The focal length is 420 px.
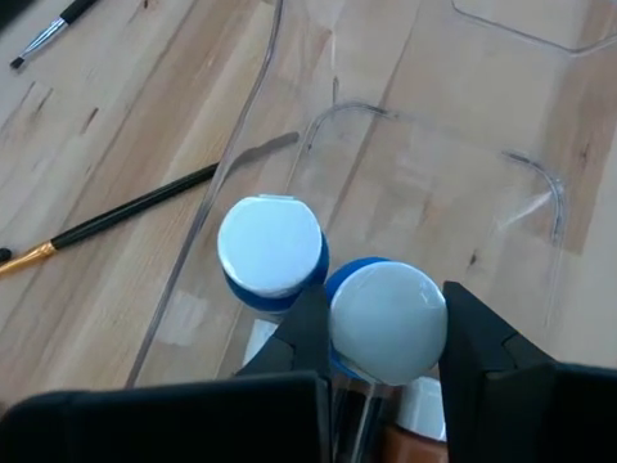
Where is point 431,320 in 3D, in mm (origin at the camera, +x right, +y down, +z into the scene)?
(27, 20, 90)

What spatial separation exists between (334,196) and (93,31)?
0.165 m

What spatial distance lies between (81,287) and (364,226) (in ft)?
0.466

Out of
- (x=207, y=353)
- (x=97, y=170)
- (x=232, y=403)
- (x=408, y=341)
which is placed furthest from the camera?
(x=97, y=170)

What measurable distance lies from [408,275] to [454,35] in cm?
20.9

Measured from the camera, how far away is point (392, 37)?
0.797 feet

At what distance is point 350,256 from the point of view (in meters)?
0.213

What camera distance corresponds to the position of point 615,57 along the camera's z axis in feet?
0.794

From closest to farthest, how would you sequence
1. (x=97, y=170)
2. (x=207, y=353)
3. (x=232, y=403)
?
(x=232, y=403)
(x=207, y=353)
(x=97, y=170)

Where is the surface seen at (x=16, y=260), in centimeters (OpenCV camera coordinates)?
(-14.0, 1.4, 21.0)

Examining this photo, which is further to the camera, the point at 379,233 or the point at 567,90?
the point at 567,90

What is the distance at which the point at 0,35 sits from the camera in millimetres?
241

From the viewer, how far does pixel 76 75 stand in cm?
23.5

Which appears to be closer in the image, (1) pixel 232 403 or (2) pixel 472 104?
(1) pixel 232 403

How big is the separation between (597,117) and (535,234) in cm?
8.5

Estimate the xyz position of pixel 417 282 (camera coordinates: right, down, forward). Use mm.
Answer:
(24, 11, 91)

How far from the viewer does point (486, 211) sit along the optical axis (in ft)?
0.717

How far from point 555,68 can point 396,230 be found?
0.472 ft

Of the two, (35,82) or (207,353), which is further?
(35,82)

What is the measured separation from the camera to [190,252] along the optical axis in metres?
0.213

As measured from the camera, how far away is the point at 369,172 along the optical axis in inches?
8.79

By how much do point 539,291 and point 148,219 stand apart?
205 mm

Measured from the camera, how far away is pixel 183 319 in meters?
0.205
